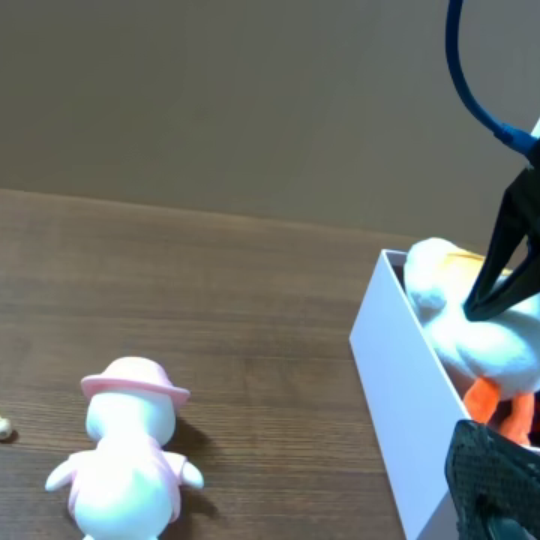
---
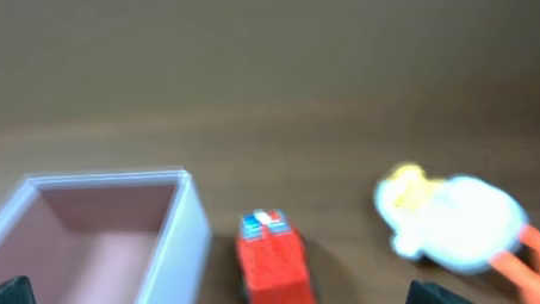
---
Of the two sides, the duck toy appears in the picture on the right.
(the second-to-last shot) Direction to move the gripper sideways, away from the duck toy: right.
